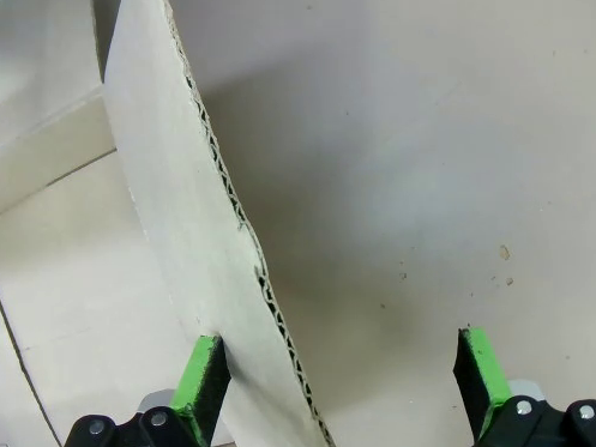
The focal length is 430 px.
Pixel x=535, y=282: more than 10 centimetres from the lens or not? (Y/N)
Y
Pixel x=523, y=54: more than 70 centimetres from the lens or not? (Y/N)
N
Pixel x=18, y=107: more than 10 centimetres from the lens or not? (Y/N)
Y
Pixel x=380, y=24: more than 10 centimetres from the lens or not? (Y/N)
Y
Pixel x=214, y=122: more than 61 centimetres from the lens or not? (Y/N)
N
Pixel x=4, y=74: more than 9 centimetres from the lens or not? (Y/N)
Y
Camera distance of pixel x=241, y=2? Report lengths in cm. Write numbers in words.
thirty centimetres
